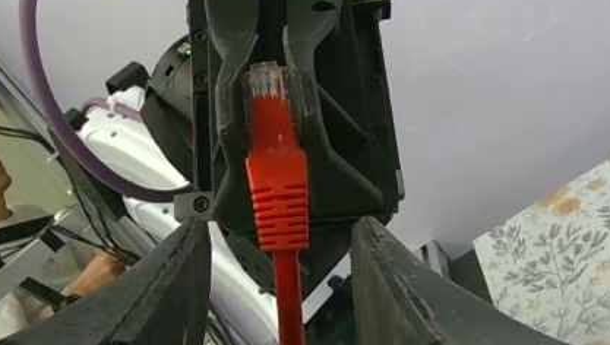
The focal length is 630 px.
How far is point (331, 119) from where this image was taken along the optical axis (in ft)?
0.64

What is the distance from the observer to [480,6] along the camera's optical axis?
687mm

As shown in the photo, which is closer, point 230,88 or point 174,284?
point 174,284

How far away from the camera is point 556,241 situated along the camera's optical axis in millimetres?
624

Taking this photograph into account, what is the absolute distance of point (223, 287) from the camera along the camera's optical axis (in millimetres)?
830

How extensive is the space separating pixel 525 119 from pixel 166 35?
42.3cm

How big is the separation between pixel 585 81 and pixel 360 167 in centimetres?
58.9

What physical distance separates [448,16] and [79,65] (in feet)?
1.42

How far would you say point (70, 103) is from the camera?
0.77 meters

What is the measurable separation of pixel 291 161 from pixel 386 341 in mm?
51

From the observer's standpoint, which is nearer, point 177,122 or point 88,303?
point 88,303

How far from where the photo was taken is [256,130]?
0.459 ft

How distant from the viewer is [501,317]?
0.09 metres

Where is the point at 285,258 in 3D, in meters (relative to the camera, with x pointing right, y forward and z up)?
(-0.004, 0.140, -0.019)

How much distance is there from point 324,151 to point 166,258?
0.06 meters

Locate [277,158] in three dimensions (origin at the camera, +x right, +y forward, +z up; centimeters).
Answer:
(-0.6, 13.9, 0.3)

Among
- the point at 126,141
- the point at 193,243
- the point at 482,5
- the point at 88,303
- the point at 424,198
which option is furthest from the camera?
the point at 424,198

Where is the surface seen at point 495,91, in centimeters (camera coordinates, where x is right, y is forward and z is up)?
(21.4, 71.9, 9.2)

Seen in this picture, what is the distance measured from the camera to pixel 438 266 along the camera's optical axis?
2.416 ft

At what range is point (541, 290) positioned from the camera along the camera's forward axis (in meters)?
0.58

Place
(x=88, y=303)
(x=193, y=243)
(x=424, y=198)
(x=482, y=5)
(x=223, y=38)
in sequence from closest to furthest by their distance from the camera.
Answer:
1. (x=88, y=303)
2. (x=193, y=243)
3. (x=223, y=38)
4. (x=482, y=5)
5. (x=424, y=198)

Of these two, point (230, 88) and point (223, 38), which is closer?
point (230, 88)

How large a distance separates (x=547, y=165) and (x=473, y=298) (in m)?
0.70
